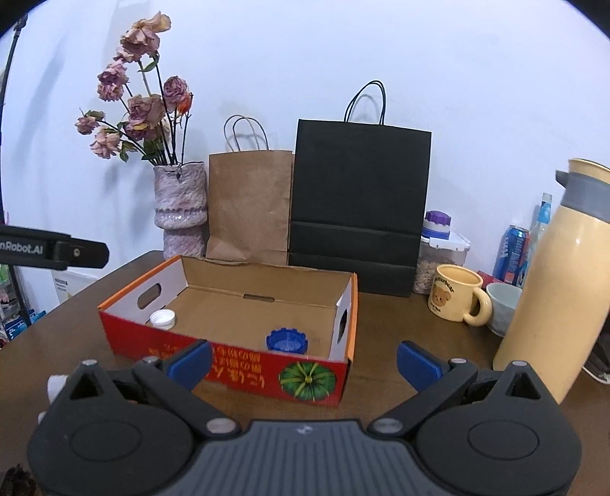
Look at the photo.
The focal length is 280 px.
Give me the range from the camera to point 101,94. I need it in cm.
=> 42.1 centimeters.
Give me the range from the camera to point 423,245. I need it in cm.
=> 51.3 centimeters.
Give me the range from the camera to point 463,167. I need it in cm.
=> 53.3 centimeters.
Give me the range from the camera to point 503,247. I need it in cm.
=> 55.6 centimeters.
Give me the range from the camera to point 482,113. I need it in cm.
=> 47.1 centimeters.
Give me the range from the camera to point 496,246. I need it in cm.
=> 58.2 centimeters.
